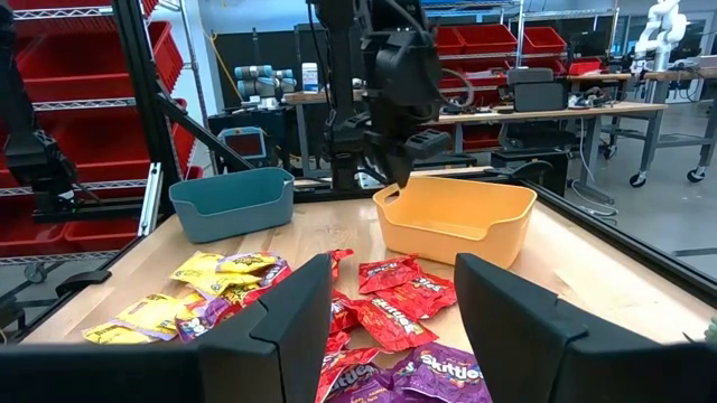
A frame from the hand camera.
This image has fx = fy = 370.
Across the image, toward the yellow packet seen at (x=108, y=334), which way does the purple packet seen at (x=439, y=373) need to go? Left or right?
=> Left.
Is the width of the dark teal plastic bin seen at (x=240, y=191) under 270mm? Reply YES or NO.
=> YES.
The dark teal plastic bin seen at (x=240, y=191) remains still. In the picture, must the yellow packet seen at (x=108, y=334) travel down or up to get to it?
=> Up.
To reach the dark teal plastic bin seen at (x=240, y=191) in this image, which way should the purple packet seen at (x=439, y=373) go vertically?
=> Up.
With the yellow packet seen at (x=108, y=334) as reference, answer right or left: where is the dark teal plastic bin seen at (x=240, y=191) in the image?
=> Right.
The yellow packet seen at (x=108, y=334) is staying where it is; to get the dark teal plastic bin seen at (x=240, y=191) there, must it go farther from the camera or closer to it?
=> Closer.
If the gripper picked up the dark teal plastic bin seen at (x=240, y=191), would it bring it closer to the camera or farther from the camera to place it at the purple packet seen at (x=439, y=373)?
=> Closer.
